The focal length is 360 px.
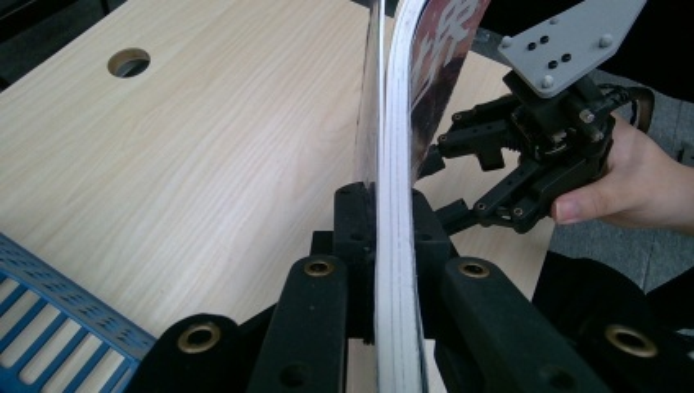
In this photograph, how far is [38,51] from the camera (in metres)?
1.263

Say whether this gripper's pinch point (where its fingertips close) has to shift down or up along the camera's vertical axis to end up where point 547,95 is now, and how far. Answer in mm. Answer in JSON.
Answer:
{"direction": "up", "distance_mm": 64}

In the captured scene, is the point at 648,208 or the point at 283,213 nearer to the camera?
the point at 648,208

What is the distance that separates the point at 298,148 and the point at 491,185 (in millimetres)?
210

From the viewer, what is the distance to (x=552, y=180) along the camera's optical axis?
21.5 centimetres

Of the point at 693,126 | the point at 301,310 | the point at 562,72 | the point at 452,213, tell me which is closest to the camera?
the point at 301,310

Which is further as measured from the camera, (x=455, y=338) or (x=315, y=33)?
(x=315, y=33)

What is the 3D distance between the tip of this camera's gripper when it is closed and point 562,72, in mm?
153

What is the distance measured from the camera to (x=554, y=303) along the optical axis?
1.257 feet

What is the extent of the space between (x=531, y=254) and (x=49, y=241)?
456mm

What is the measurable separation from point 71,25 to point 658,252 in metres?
2.176

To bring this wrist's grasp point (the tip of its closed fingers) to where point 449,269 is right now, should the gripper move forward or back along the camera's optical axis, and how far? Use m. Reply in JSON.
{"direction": "back", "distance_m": 0.041}

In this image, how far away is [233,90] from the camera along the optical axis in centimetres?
41.7

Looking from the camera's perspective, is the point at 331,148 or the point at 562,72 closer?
the point at 562,72

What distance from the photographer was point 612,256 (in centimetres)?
108.3

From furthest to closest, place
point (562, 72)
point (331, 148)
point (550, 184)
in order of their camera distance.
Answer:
point (331, 148) > point (550, 184) > point (562, 72)

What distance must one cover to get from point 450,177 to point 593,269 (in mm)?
203

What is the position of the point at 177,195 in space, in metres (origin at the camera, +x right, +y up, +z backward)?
(-0.169, 0.001, -0.354)

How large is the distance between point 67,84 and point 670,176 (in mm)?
577

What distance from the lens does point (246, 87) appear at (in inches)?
16.50

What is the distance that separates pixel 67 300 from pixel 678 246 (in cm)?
150.6

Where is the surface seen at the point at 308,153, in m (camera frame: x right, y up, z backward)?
(-0.041, 0.047, -0.384)

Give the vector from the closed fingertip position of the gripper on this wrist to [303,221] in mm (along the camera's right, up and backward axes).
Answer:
(-52, -17, -235)

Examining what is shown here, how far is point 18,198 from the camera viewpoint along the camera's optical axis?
34.6cm

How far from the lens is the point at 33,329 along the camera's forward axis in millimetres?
295

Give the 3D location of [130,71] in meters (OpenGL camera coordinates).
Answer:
(-0.266, 0.154, -0.433)

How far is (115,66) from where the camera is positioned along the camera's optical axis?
0.432 metres
